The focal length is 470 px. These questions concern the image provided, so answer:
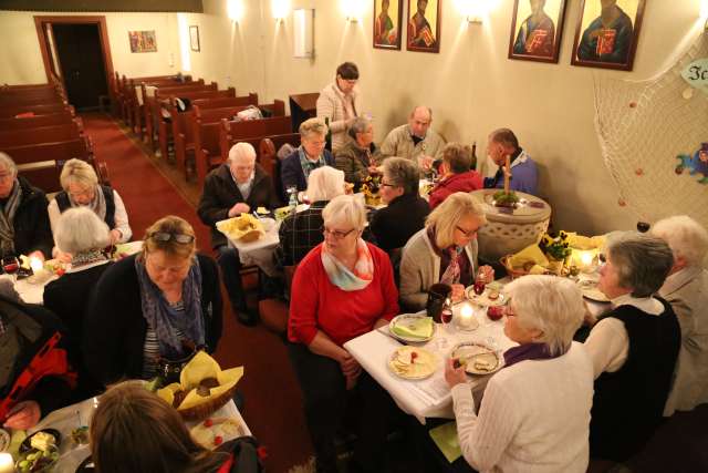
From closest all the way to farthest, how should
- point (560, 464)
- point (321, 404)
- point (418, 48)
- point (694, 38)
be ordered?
point (560, 464) → point (321, 404) → point (694, 38) → point (418, 48)

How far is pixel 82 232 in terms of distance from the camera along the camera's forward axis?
2574 millimetres

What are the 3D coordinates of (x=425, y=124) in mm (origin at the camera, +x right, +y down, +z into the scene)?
(748, -1172, 4957)

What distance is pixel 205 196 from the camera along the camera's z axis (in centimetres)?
390

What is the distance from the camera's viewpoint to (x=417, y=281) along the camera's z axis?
2.71 meters

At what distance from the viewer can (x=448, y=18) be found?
4.93 meters

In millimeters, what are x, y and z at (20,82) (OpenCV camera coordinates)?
(-8104, -3736, 11484)

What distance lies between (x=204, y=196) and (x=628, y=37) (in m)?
3.47

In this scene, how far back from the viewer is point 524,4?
13.5ft

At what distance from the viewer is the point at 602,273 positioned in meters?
2.13

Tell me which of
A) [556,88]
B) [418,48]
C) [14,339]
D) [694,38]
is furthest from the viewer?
[418,48]

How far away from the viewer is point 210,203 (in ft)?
12.8

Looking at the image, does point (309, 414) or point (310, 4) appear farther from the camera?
point (310, 4)

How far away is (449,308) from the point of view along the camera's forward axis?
246 centimetres

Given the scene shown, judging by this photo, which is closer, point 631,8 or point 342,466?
point 342,466

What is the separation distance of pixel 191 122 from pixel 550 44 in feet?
16.3

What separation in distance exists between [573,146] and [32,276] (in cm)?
408

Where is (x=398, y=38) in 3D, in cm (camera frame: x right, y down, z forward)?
(54, -237, 566)

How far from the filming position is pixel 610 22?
353cm

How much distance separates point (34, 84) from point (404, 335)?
12346 millimetres

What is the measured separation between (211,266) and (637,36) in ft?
10.9

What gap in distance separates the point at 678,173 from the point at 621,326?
2015 mm

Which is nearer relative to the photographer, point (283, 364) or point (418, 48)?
point (283, 364)
